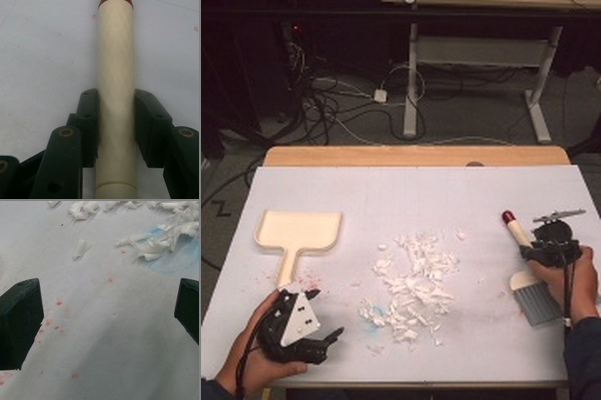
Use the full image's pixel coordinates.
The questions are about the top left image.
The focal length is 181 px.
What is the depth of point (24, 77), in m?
0.118
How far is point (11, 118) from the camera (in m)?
0.109
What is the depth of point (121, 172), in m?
0.079
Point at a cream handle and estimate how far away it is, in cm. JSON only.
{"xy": [115, 78], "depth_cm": 9.1}
